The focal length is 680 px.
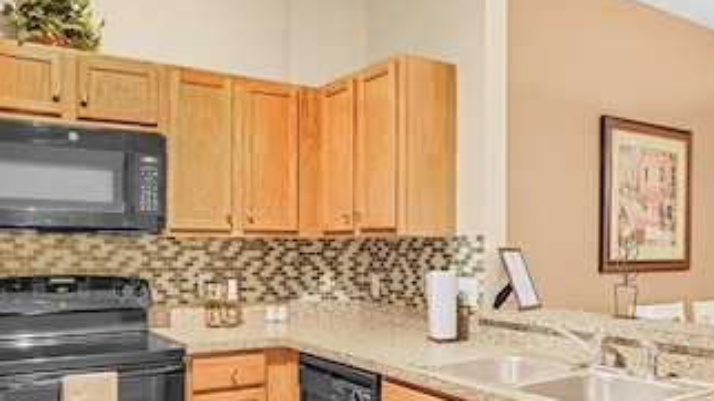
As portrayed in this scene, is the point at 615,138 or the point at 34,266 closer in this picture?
the point at 34,266

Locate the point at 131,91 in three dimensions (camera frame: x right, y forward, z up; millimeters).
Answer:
(-983, 3063, 470)

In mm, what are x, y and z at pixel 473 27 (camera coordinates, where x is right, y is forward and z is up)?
(520, 3035, 760)

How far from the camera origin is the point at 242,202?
130 inches

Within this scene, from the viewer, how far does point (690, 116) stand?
4476mm

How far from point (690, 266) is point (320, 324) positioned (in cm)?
257

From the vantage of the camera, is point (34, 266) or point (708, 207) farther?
point (708, 207)

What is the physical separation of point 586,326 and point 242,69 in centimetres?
228

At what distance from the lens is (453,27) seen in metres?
3.16

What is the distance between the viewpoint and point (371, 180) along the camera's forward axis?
3.09m

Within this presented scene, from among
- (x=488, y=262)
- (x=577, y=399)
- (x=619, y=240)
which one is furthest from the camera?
(x=619, y=240)

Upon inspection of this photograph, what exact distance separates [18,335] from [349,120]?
5.61 feet

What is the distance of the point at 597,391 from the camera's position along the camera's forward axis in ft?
7.13

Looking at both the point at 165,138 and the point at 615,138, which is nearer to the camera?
the point at 165,138

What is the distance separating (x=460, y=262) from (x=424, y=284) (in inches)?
12.2

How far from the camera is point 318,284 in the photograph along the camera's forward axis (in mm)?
3765

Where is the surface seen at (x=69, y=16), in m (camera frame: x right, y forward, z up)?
(-1.24, 3.05, 0.79)

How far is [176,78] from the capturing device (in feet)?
10.3

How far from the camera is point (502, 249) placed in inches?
115

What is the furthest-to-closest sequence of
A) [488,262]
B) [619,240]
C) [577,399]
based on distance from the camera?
[619,240], [488,262], [577,399]

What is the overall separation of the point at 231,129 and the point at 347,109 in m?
0.56

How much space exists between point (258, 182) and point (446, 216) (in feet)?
3.12

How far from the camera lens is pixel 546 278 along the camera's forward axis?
365cm
